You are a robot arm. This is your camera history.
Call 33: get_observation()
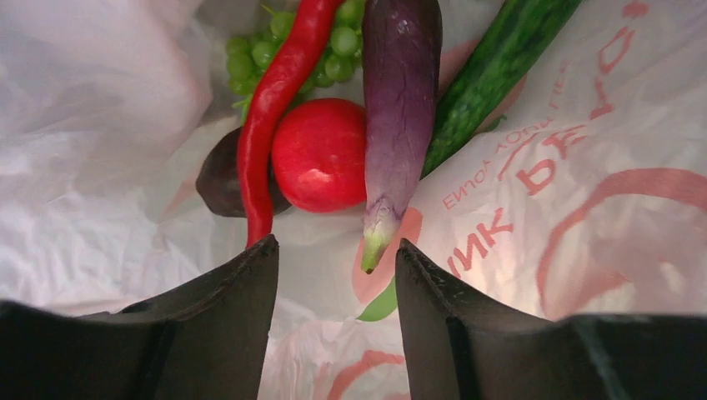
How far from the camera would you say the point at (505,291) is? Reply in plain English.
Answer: The depth is 165 millimetres.
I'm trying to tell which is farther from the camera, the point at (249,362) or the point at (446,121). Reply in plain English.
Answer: The point at (446,121) is the more distant one.
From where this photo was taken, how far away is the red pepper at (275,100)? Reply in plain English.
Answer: The red pepper at (275,100) sits about 229 millimetres away.
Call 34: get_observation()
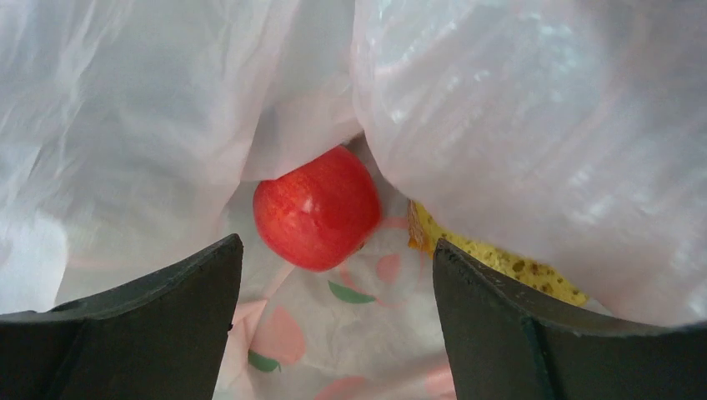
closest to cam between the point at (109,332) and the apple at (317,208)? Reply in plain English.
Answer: The point at (109,332) is nearer the lens.
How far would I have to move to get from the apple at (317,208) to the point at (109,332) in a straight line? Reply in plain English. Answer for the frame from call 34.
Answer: About 139 millimetres apart.
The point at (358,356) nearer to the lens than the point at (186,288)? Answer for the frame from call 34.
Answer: No
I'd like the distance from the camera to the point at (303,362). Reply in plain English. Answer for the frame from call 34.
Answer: The depth is 266 millimetres.
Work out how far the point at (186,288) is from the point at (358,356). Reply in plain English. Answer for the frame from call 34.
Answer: Just about 179 millimetres.
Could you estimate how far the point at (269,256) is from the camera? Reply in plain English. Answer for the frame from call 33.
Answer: About 130 millimetres.
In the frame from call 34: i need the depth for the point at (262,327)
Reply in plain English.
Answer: About 285 millimetres.
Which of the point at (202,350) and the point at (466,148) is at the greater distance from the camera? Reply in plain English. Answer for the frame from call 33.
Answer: The more distant is the point at (466,148).
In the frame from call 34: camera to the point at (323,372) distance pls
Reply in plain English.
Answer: It's roughly 257 millimetres from the lens.
